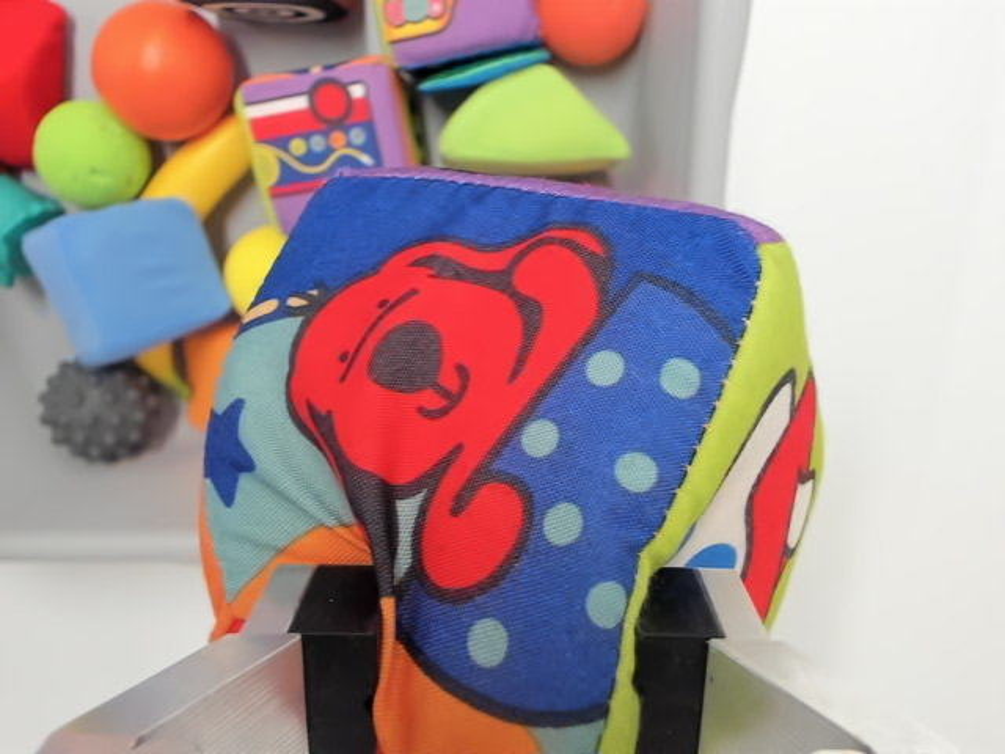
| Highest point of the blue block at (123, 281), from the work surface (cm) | 8.3 |
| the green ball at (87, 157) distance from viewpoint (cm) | 43.7 |
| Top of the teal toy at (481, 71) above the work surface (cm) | 7.5 |
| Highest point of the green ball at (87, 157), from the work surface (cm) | 5.1 |
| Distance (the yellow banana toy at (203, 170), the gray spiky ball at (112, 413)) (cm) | 15.4 |
